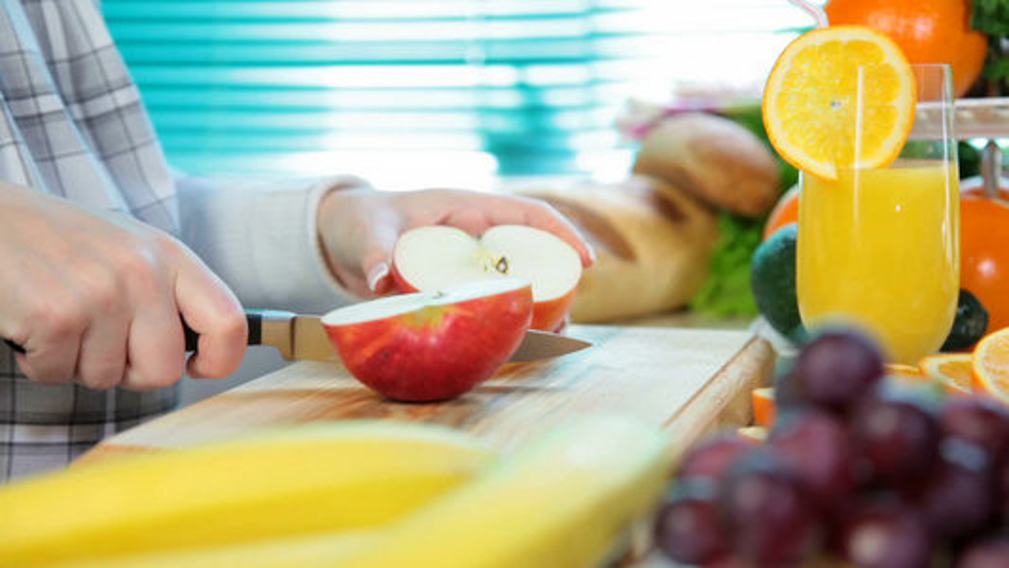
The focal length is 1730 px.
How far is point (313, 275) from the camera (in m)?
0.868
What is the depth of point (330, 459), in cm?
49.8
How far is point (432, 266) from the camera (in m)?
0.777
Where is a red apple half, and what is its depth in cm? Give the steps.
Position in the image: (432, 337)
Endpoints: (339, 355), (531, 319)
Size in the image = √((531 − 339)² + (355 − 319)²) = 195 px
Real size ≈ 7.5 cm
Distance from the camera = focal length × real size / size in the image = 1730 × 7.5 / 195 = 66.5 cm
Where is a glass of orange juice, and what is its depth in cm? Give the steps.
Position in the image: (890, 235)
Endpoints: (867, 330), (932, 65)
Size in the image = √((932 − 867)² + (330 − 65)²) = 273 px
Real size ≈ 11.5 cm
Distance from the camera = focal length × real size / size in the image = 1730 × 11.5 / 273 = 72.9 cm
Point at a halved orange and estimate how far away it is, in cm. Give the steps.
Position in the image: (839, 101)
Endpoints: (773, 144), (905, 57)
Size in the image = √((905 − 773)² + (144 − 57)²) = 158 px
Real size ≈ 6.4 cm
Distance from the camera = focal length × real size / size in the image = 1730 × 6.4 / 158 = 70.1 cm
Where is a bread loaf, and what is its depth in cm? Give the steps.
Position in the image: (637, 247)
Endpoints: (521, 188), (701, 283)
Size in the image = √((701 − 521)² + (283 − 188)²) = 204 px
Real size ≈ 13.1 cm
Distance from the camera = focal length × real size / size in the image = 1730 × 13.1 / 204 = 111.1 cm
